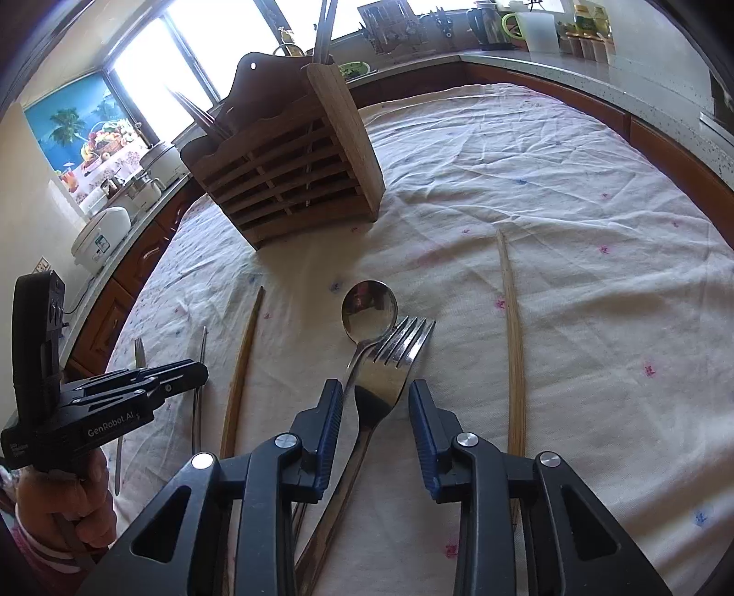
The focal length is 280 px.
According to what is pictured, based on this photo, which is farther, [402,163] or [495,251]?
[402,163]

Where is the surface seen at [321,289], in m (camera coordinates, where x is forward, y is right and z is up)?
(0.195, -0.036, 0.017)

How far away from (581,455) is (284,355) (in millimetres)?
170

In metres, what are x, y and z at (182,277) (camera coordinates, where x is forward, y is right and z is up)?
(0.325, -0.264, 0.052)

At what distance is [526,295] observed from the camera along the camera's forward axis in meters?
0.134

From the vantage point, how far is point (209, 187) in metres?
0.212

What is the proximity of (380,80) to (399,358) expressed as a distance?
119.7 cm

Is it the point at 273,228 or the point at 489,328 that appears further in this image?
the point at 273,228

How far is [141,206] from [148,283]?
1197mm

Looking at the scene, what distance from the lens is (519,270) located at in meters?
0.144

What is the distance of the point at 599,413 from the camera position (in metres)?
0.086

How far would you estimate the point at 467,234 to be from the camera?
17.5 centimetres

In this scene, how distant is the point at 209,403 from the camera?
171 mm

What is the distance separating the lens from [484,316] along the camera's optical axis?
138 mm

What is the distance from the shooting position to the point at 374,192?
8.73 inches

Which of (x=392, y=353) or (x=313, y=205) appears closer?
(x=392, y=353)

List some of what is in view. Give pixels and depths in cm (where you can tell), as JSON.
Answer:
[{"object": "steel fork", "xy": [395, 353], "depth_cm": 13.2}, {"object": "slatted wooden utensil holder", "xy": [294, 184], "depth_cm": 20.4}, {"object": "rice cooker", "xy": [99, 239]}, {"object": "spoon", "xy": [369, 307], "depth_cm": 14.9}]

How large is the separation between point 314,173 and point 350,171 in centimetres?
2.9
